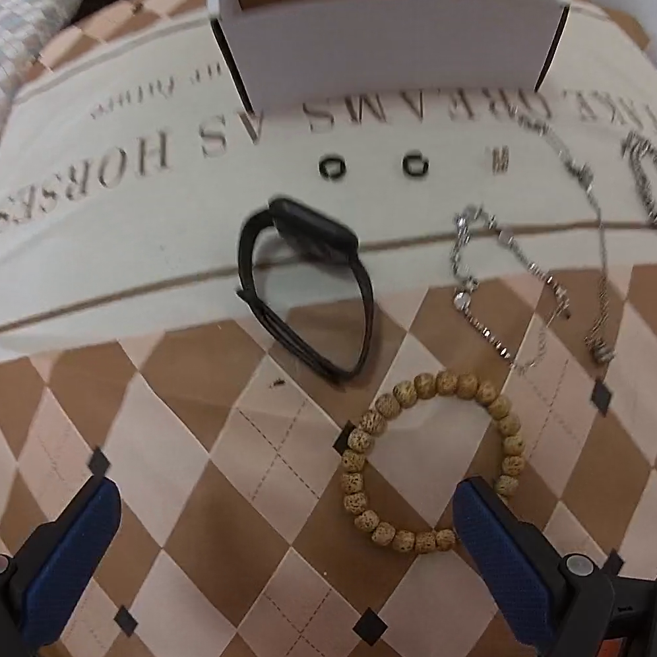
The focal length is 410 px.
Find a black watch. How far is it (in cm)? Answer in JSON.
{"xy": [320, 239], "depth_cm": 15.1}
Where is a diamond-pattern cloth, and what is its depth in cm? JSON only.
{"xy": [250, 595], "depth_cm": 15.7}
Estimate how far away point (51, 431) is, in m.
0.186
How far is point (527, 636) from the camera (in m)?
0.059
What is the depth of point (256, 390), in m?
0.171
